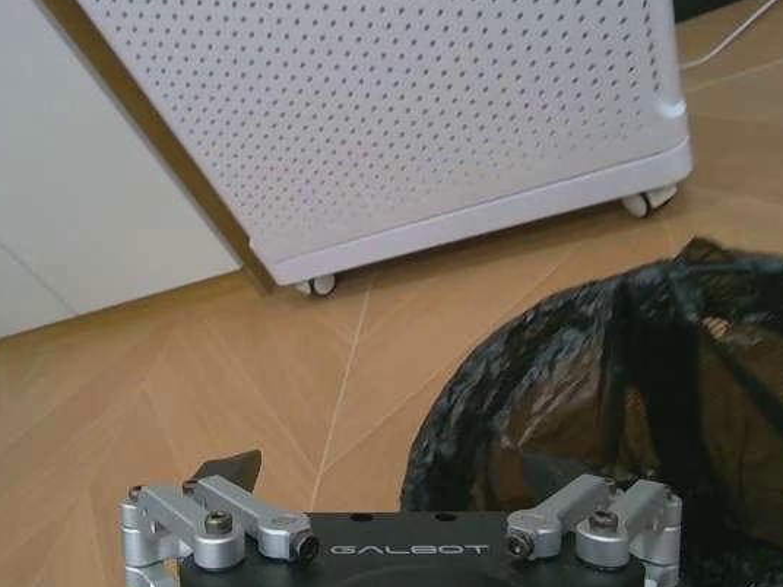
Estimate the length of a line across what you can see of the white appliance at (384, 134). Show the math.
Real size ≈ 61.3 cm
Edges: (174, 134), (688, 134)
Size in the image = 688 − 174 = 514 px
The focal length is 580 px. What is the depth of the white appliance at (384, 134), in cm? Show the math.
Depth = focal length × real size ÷ size in the image = 580 × 61.3 ÷ 514 = 69.2 cm
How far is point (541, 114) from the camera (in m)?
0.629
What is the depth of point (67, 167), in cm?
86.9
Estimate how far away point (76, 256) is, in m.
1.023
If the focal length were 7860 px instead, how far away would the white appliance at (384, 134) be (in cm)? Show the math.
Depth = focal length × real size ÷ size in the image = 7860 × 61.3 ÷ 514 = 937.4 cm
